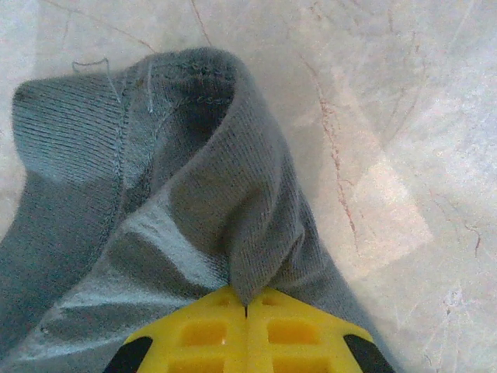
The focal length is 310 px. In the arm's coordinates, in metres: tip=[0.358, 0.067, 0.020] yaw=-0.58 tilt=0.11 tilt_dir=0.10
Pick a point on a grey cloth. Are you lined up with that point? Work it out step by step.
Grey cloth: pixel (163, 198)
Where the gripper would land: (245, 294)
Gap right in the picture ≈ -0.021 m
Gap up in the picture ≈ 0.035 m
Picture right, in the arm's axes = (cos(yaw), sin(yaw)) = (cos(-0.58), sin(-0.58)) = (0.836, -0.548)
Picture up, in the arm's axes = (-sin(yaw), cos(yaw)) = (0.548, 0.836)
Move = gap right × picture right + gap up × picture up = -0.021 × (0.836, -0.548) + 0.035 × (0.548, 0.836) = (0.002, 0.041) m
Target = tip + move = (0.358, 0.067) + (0.002, 0.041) = (0.360, 0.108) m
Distance to move = √(0.002² + 0.041²) = 0.041 m
Lined up (within 0.02 m)? 0.041 ≥ 0.02, so no
